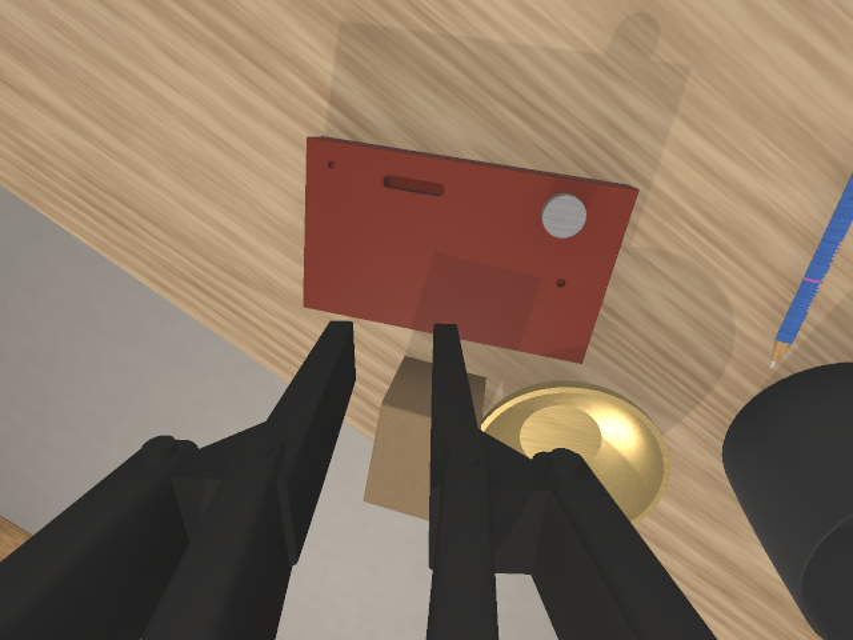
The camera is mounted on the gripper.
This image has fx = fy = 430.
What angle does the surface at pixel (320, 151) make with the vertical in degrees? 90
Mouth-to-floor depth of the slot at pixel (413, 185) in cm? 1.1
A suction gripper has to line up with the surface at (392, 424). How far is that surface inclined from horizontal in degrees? 0
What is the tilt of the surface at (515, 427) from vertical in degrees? 66
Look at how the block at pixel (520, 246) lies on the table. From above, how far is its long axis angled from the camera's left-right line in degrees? 8
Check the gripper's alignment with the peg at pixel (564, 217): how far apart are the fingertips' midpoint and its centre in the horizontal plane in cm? 5.9
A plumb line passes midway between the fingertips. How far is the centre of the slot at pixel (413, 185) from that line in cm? 3.7
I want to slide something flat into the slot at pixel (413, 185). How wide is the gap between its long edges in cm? 0.7
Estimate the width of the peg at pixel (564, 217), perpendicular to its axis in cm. 2.1
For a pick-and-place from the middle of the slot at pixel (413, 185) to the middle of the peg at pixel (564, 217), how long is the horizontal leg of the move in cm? 7.8
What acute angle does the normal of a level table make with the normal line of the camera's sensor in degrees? 25
